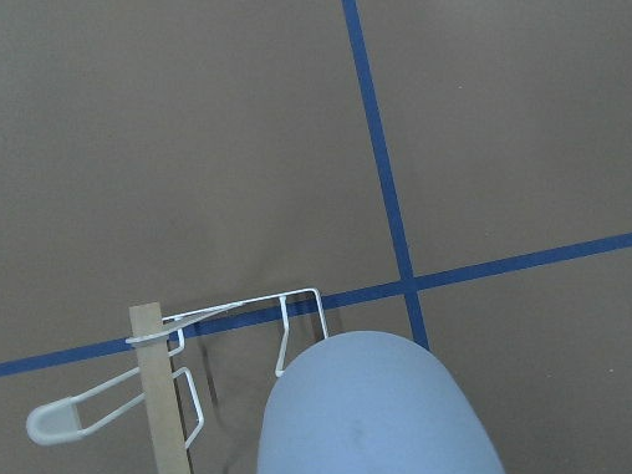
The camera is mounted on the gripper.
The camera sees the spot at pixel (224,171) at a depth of 0.445 metres.
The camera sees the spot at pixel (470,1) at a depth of 0.430 metres.
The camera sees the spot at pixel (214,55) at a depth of 0.449 metres.
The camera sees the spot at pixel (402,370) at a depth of 0.179 metres.
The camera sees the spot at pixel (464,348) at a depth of 0.422 metres.
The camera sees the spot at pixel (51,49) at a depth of 0.462 metres.
